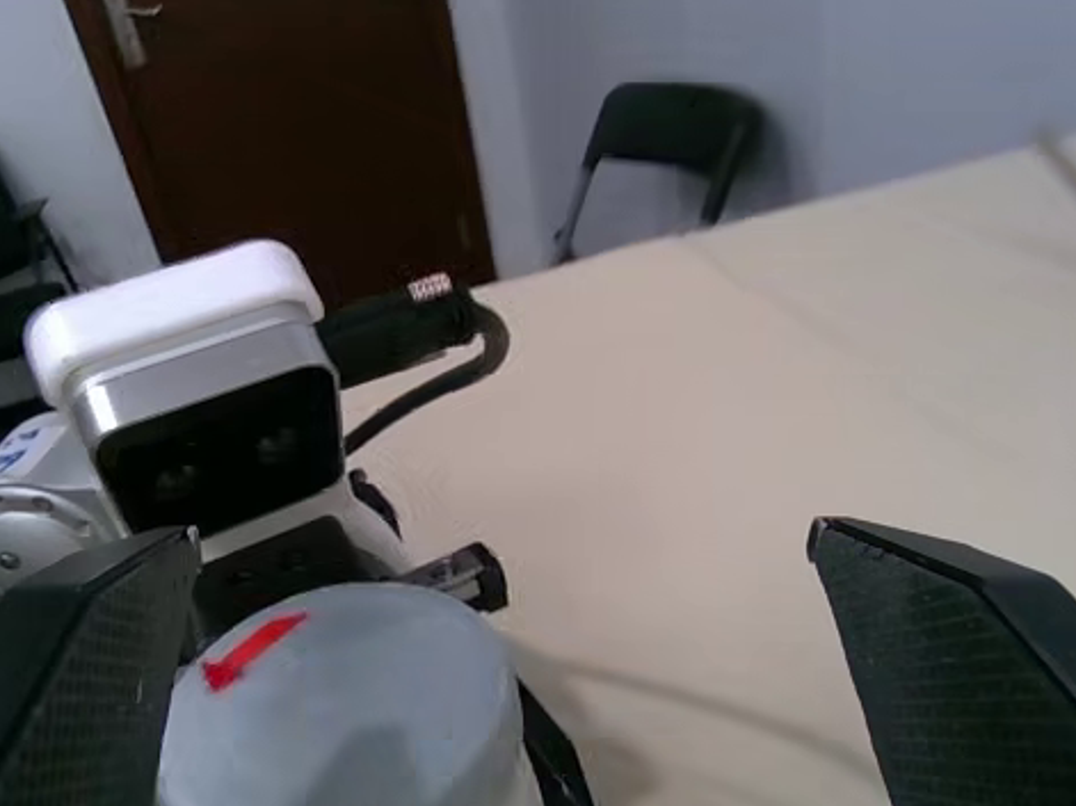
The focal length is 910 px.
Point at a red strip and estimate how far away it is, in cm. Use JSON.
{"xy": [227, 672], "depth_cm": 13.4}
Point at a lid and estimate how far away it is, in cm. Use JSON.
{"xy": [343, 736], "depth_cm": 12.2}
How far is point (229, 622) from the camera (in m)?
0.174
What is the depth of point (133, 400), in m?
0.144
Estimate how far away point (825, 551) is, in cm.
10.1
